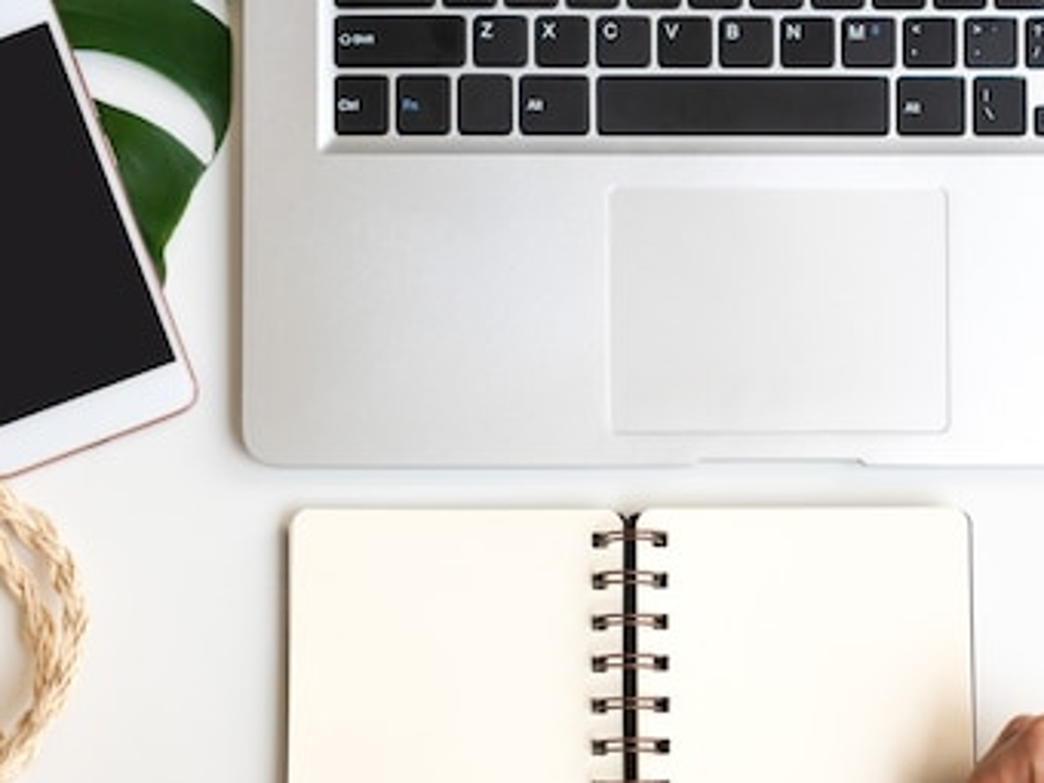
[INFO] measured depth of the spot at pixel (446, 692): 28.4 in
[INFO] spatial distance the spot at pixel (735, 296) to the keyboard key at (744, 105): 2.3 in
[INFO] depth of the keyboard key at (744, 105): 28.2 in
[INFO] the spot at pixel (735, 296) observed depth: 28.2 in
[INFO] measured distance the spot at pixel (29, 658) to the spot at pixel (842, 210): 11.5 in
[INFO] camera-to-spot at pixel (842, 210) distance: 28.2 in
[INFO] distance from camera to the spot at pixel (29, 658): 28.8 in
